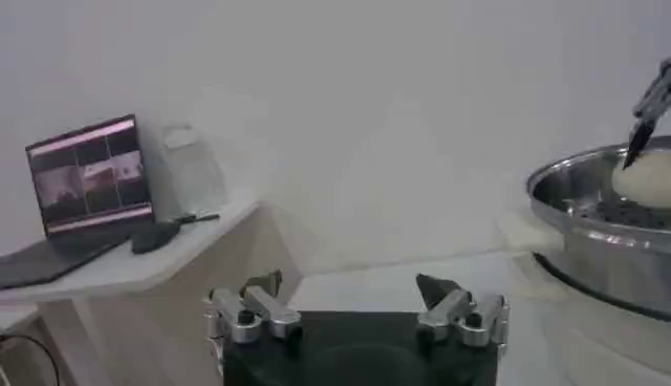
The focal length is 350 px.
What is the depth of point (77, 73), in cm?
83.2
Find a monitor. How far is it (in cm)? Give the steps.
Location: (87, 167)
Endpoints: (79, 130), (98, 226)
Span in the image = sqrt((98 - 79)**2 + (226 - 130)**2) = 98 px
Physical span ~ 24.2 cm
Depth = focal length * physical span / span in the image = 350 * 24.2 / 98 = 86.4 cm
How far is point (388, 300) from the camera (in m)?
0.646
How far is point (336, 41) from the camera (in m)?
0.677
